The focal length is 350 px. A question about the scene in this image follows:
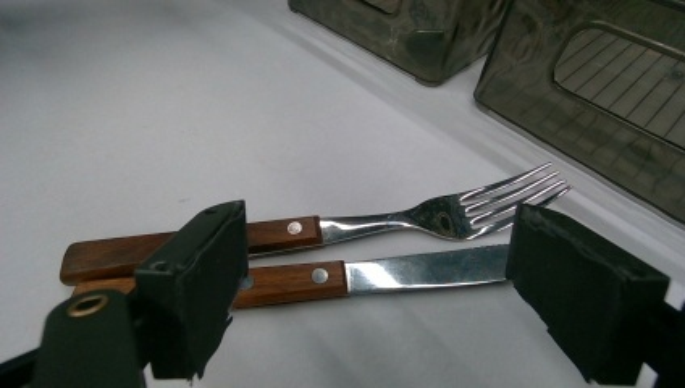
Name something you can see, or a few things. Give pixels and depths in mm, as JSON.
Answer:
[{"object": "wooden-handled steel knife", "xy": [354, 277], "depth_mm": 134}, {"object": "wooden-handled steel fork", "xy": [340, 228], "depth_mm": 147}]

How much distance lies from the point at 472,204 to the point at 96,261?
6.08 inches

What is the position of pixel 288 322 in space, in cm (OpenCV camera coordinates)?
(-2.0, 4.7, 12.8)

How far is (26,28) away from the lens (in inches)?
10.15

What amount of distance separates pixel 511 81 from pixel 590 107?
0.126 ft

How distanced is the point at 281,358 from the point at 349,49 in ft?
0.656

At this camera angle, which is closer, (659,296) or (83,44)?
(659,296)

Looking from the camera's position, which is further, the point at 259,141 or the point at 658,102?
the point at 658,102

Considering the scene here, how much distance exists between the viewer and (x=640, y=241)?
5.97 inches

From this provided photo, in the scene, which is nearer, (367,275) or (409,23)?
(367,275)

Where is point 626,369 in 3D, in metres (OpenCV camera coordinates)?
(0.052, 0.032, 0.064)

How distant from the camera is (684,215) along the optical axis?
15.2cm

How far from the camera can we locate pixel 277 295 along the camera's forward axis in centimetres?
12.5

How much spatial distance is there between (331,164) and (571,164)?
0.401 feet

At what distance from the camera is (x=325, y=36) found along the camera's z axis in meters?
0.253

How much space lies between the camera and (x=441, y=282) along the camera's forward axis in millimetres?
134

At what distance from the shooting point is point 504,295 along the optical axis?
0.135 meters

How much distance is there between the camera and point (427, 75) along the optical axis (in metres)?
0.212
